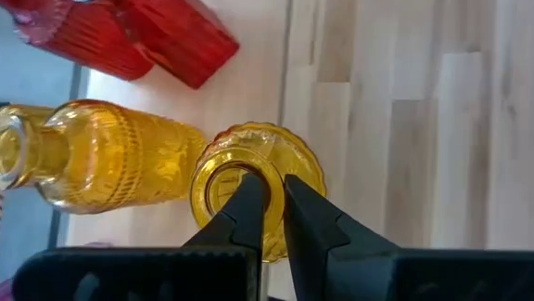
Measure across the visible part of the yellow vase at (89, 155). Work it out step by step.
Physical size ≈ 6.2 cm
Edges: (74, 212), (104, 102)
Size in the image = √((104 - 74)² + (212 - 102)²) = 114 px
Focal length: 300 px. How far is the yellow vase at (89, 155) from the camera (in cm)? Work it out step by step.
Depth = focal length × physical size / size in the image = 300 × 6.2 / 114 = 16.3 cm
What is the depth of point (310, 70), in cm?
36.2
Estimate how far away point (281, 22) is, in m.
0.224
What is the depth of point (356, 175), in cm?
32.9
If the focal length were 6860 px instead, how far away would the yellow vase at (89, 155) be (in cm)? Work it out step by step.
Depth = focal length × physical size / size in the image = 6860 × 6.2 / 114 = 373.1 cm
